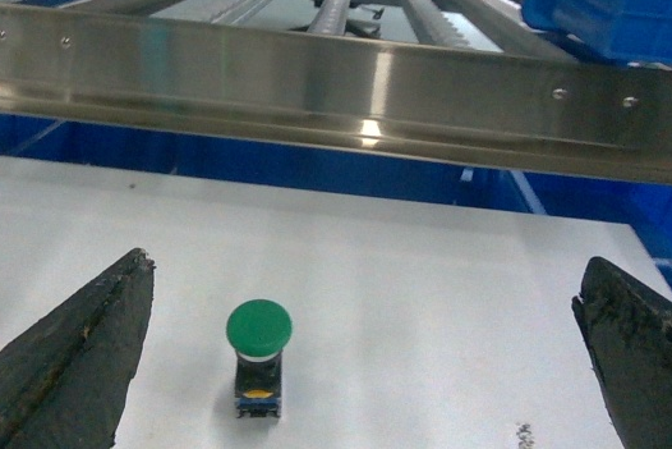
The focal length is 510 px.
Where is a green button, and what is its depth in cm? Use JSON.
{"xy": [259, 326], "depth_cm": 29.6}
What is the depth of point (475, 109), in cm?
42.8
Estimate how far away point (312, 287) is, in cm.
42.3
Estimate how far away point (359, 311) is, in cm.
40.5
